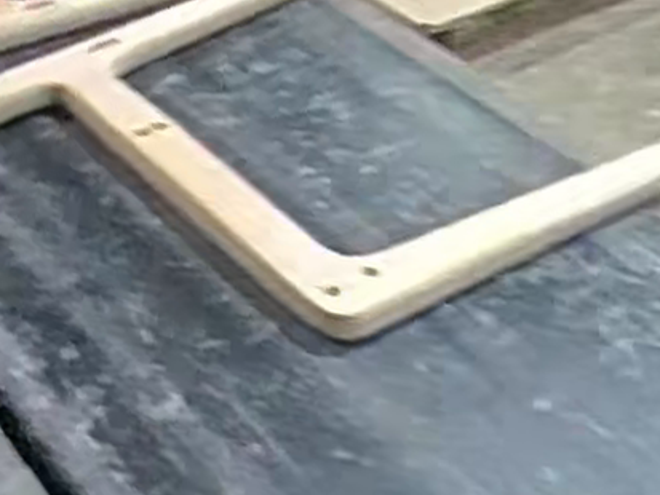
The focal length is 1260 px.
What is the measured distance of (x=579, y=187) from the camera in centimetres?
112.8

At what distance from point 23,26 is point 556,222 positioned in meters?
0.566

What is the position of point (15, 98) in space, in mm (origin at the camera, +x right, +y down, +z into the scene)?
(-299, -142, 1176)

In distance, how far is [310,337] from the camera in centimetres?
97.2

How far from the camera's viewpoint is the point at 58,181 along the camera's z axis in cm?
108.8

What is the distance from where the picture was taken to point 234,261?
1.021 meters

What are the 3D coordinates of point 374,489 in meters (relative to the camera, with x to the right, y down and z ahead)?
(0.030, 0.165, 0.873)

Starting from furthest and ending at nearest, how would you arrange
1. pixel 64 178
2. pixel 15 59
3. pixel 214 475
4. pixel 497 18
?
pixel 497 18 > pixel 15 59 > pixel 64 178 > pixel 214 475

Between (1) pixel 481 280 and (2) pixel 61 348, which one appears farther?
(1) pixel 481 280

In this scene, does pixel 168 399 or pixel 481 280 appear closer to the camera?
pixel 168 399

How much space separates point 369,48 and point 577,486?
22.41 inches

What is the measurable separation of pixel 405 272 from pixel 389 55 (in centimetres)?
34.0

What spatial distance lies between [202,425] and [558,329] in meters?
0.309

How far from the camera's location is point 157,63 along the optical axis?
4.021 feet

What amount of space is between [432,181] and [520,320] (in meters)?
0.169

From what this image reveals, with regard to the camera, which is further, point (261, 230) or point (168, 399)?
point (261, 230)

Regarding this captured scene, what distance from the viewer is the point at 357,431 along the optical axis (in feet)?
2.993

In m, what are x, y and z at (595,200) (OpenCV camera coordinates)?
(0.231, -0.042, 1.119)

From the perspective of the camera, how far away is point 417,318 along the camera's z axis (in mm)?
1000

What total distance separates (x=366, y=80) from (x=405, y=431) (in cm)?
45.1

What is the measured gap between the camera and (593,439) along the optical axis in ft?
3.043

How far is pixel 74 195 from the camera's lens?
107.6cm

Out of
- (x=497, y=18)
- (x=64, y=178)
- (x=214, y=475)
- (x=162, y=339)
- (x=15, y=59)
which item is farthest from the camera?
(x=497, y=18)
